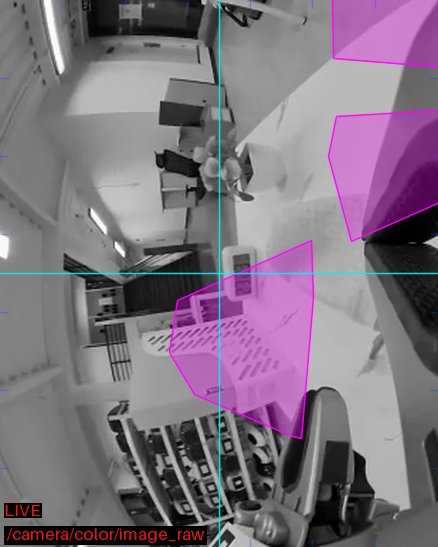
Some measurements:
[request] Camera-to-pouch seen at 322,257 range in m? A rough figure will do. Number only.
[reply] 0.2
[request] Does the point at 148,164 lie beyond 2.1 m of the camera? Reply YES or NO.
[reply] YES
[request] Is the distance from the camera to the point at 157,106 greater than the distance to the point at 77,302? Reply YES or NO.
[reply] NO
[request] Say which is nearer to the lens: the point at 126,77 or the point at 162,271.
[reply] point at 126,77
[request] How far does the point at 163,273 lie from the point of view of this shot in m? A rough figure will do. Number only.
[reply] 5.2
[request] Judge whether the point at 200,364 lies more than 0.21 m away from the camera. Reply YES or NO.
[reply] YES
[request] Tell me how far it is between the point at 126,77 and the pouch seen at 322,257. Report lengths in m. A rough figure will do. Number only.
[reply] 4.1
